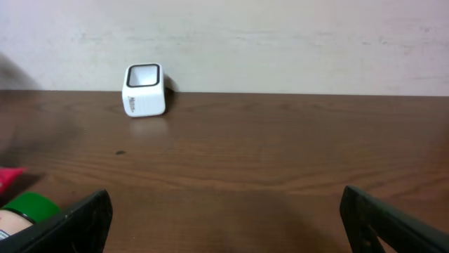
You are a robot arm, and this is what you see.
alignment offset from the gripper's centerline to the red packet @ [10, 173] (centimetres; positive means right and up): -29.9, -12.1
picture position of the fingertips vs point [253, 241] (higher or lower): higher
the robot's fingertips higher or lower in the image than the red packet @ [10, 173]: lower
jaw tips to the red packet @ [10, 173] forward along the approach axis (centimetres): 18.6
